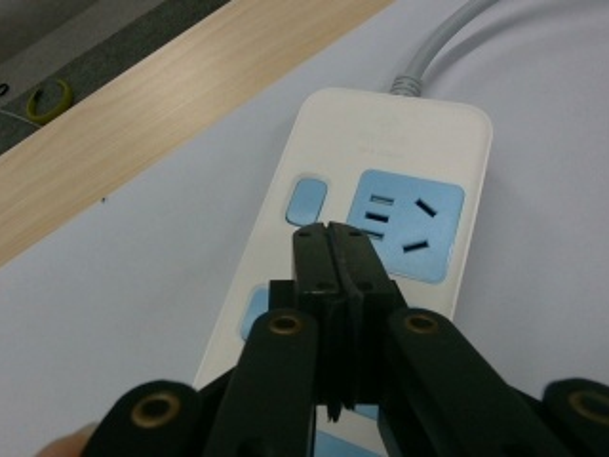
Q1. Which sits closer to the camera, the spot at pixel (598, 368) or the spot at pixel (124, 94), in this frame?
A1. The spot at pixel (598, 368) is the nearer one.

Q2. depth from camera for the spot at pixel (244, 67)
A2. Looks like 24.8 cm.

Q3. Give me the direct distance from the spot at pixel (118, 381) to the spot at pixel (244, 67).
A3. roughly 18.4 cm

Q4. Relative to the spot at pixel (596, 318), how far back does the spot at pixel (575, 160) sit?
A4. It's 2.3 cm deeper.

